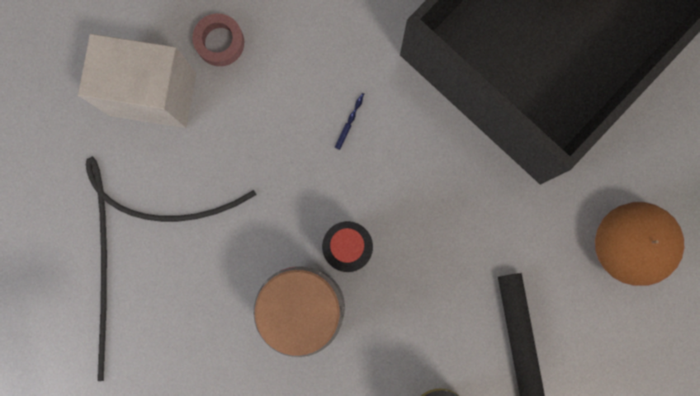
Operator: how far away is the box at 138,80 from the camera in this shot
Robot: ~74.6 cm
Operator: Compute the depth of the bottle at 347,247 in camera coordinates.
Robot: ~71.8 cm
Operator: Tell me the distance from the viewpoint to the spot at pixel 562,218.
Robot: ~83.1 cm
Operator: What's the camera depth reading for the spot at pixel 173,41?
Robot: ~85.1 cm
Operator: How far off is the spot at pixel 536,120 from whoever took this picture?
Robot: ~83.7 cm
Operator: Say the depth of the spot at pixel 501,9.
Robot: ~84.9 cm
